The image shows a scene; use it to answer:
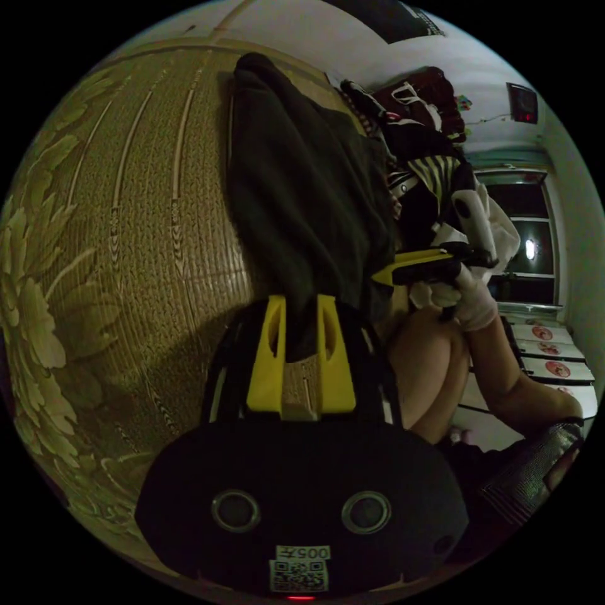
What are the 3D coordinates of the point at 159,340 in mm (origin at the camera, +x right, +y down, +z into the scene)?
(-122, 27, 119)

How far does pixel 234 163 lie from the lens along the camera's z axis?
5.30 inches

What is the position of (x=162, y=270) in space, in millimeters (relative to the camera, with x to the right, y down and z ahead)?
(-118, -31, 118)

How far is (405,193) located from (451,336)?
13.12 inches

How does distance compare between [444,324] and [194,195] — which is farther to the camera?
[444,324]

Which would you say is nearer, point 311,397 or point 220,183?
point 220,183

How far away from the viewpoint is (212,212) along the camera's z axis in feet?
0.456

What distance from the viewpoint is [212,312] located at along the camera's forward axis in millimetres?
149

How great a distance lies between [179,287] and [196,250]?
0.117 feet

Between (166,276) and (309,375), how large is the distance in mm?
202

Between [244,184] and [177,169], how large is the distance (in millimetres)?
70

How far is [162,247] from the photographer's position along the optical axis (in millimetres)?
115

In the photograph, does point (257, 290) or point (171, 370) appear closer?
point (171, 370)

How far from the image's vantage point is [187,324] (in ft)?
0.442

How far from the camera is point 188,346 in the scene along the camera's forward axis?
0.444ft

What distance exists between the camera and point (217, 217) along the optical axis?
14.2 centimetres

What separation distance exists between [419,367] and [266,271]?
314 millimetres

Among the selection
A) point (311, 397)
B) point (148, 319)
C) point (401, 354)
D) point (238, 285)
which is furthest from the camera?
point (401, 354)

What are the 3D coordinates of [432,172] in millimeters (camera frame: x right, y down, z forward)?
(307, -327, 284)

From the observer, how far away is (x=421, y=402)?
26.3 cm

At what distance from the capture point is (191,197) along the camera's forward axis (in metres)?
0.123

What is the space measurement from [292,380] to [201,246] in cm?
18.3

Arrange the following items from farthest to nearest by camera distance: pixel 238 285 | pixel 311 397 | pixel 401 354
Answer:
pixel 401 354 → pixel 311 397 → pixel 238 285
